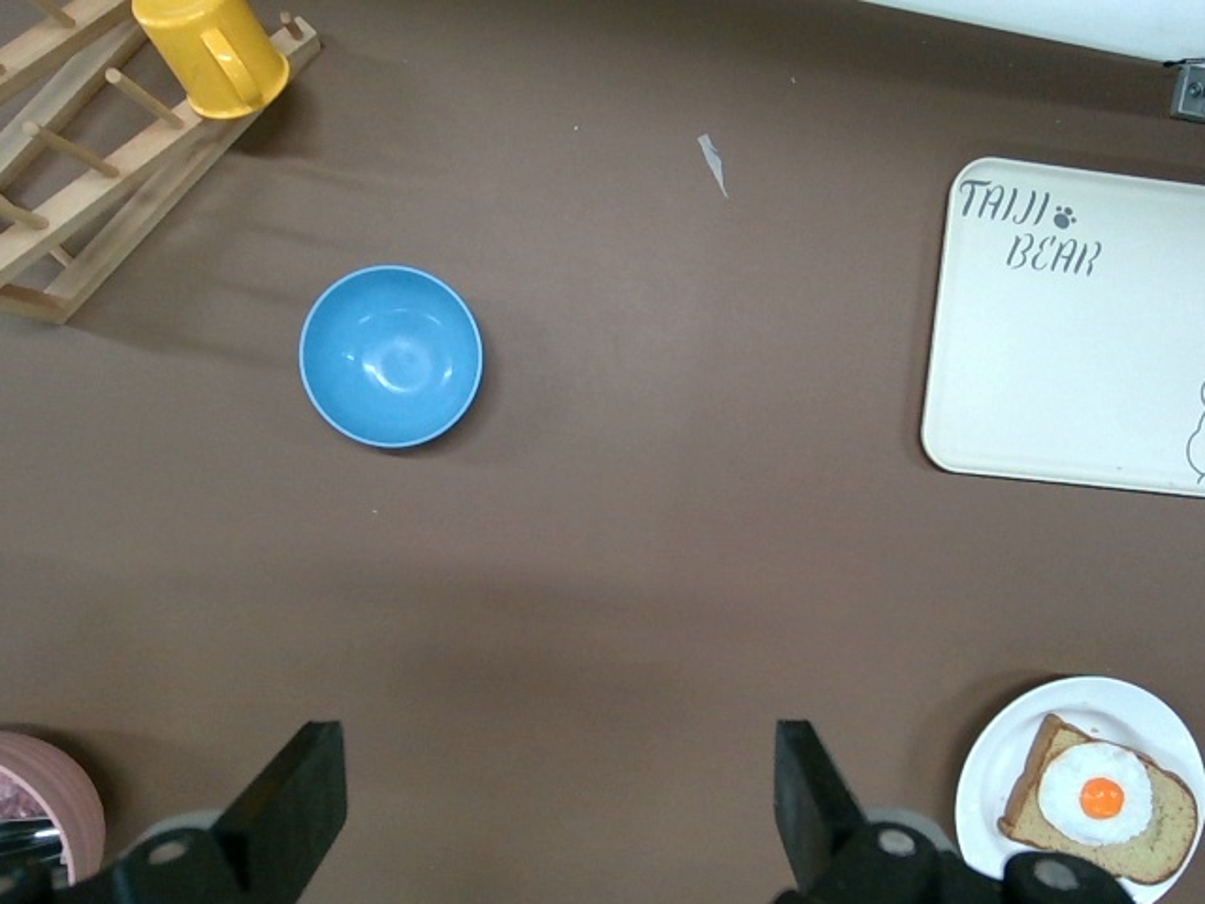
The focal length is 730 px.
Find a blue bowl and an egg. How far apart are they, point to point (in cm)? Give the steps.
Blue bowl: pixel (390, 339), depth: about 57.2 cm
Egg: pixel (1094, 790), depth: about 60.5 cm
Gap across the image: about 68.7 cm
Depth gap = 60.5 - 57.2 = 3.3 cm
Distance = sqrt(gap across the image^2 + depth gap^2) = sqrt(68.7^2 + 3.3^2) = 68.8 cm
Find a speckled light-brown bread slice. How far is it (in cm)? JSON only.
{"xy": [1149, 857], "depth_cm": 60.9}
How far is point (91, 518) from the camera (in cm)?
58.2
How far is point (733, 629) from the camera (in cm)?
61.8
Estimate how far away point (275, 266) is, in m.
0.579
